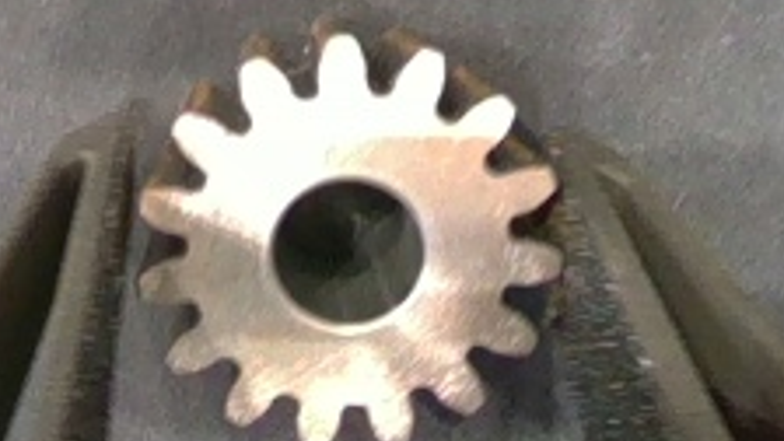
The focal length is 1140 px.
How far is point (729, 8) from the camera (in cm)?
13.0
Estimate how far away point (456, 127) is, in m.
0.109
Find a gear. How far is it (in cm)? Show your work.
Position in the image: (351, 260)
Endpoints: (350, 36), (350, 404)
Size in the image = 404 - 36 = 368 px
Physical size ~ 3.6 cm
Distance from the camera = focal length * physical size / size in the image = 1140 * 3.6 / 368 = 11.2 cm
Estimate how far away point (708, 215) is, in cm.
13.6
